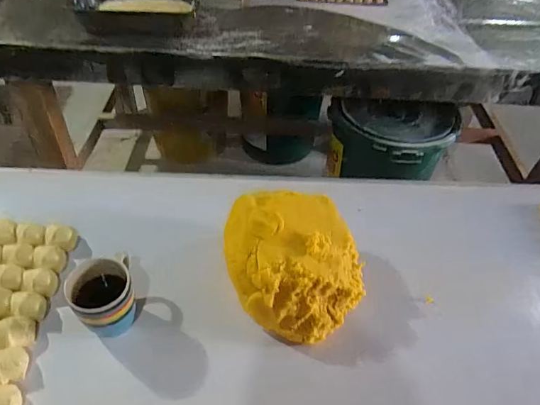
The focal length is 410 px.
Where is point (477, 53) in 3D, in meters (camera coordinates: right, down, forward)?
(0.612, -0.437, 1.293)

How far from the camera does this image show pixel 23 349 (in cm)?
55.1

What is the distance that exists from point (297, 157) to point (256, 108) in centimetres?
31.1

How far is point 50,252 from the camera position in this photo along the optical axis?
63.8 cm

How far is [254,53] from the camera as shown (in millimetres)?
1207

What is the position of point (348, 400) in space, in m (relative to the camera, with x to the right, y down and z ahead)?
(0.112, 0.284, 0.571)

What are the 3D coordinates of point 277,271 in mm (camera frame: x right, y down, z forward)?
(9, 98, 570)

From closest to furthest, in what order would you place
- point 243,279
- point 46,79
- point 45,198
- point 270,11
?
point 243,279 < point 45,198 < point 46,79 < point 270,11

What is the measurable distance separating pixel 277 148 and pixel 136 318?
1.57 m

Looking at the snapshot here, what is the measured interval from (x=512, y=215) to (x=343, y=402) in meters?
0.50

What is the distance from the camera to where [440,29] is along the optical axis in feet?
4.81

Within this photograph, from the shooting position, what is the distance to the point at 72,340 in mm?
583

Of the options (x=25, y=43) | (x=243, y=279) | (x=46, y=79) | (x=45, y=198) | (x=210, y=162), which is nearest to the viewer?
(x=243, y=279)

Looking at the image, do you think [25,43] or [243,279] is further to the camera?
[25,43]

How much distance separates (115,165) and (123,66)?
2.010 ft

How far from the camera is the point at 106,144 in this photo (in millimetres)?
2241

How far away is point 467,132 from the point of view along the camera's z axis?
2090 millimetres

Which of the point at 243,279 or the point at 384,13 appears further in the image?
the point at 384,13

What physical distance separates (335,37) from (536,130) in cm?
92.1

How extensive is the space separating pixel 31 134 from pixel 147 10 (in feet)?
1.84

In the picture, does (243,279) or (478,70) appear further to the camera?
(478,70)

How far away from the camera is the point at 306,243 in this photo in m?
0.58

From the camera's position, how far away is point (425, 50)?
133.5cm
